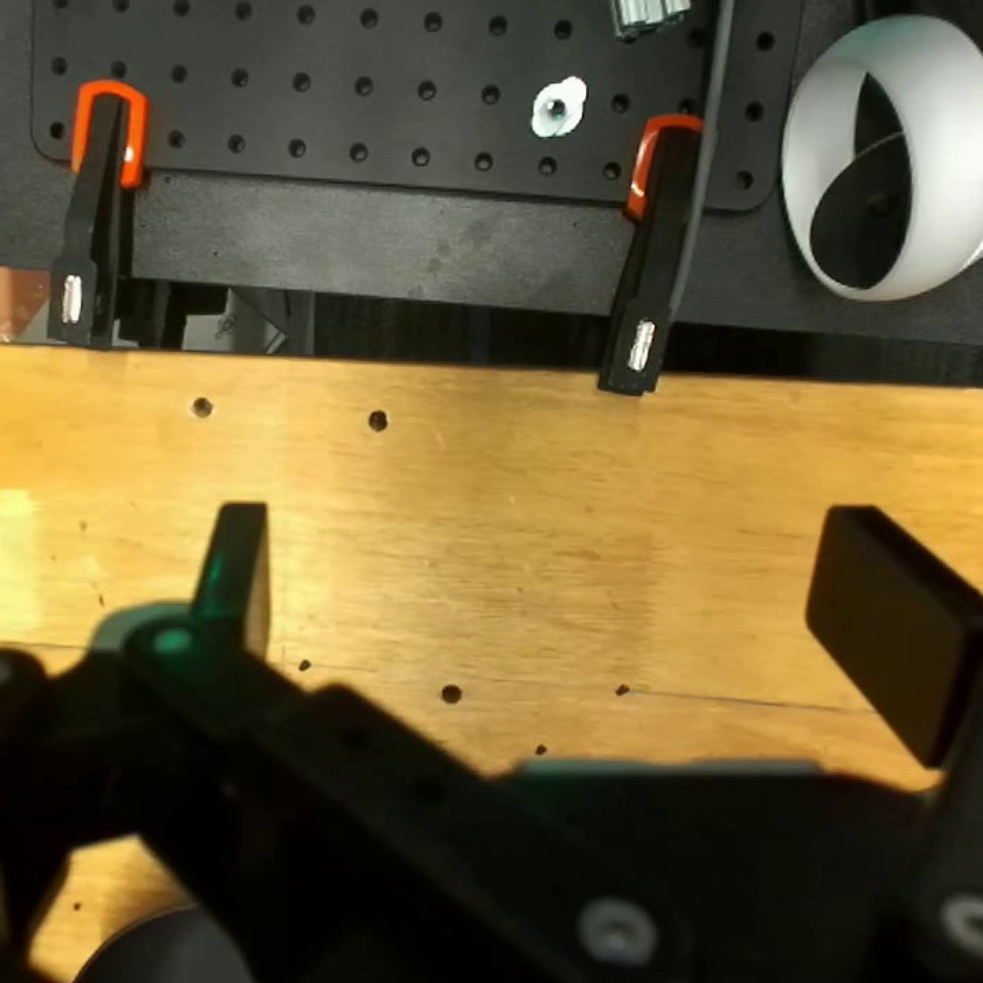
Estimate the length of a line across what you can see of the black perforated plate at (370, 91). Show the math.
Real span ≈ 29.3 cm
Edge pixels: (35, 77), (700, 103)
Span in the image = √((700 - 35)² + (103 - 77)²) = 666 px
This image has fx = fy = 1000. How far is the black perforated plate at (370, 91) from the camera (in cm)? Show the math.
Distance from the camera = focal length × real span / span in the image = 1000 × 29.3 / 666 = 44.0 cm
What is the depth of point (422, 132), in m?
0.44
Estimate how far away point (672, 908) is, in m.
0.07
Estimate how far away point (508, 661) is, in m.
0.48
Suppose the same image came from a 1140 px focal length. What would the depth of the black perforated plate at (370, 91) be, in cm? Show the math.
Distance from the camera = focal length × real span / span in the image = 1140 × 29.3 / 666 = 50.2 cm
